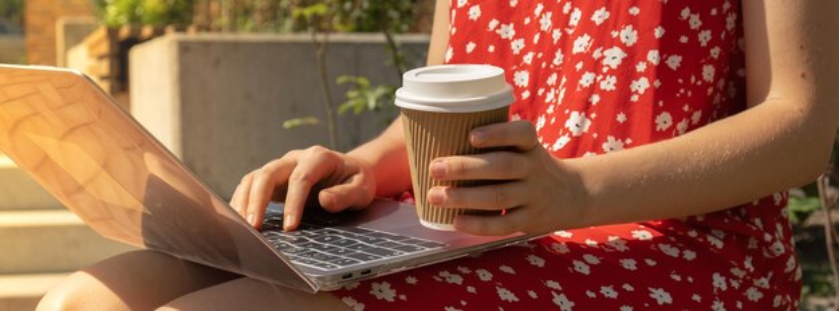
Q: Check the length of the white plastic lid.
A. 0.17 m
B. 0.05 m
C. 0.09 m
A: C.
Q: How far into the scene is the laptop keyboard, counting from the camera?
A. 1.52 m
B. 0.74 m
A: A.
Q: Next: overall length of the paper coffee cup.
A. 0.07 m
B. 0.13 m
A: B.
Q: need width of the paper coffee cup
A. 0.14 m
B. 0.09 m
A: B.
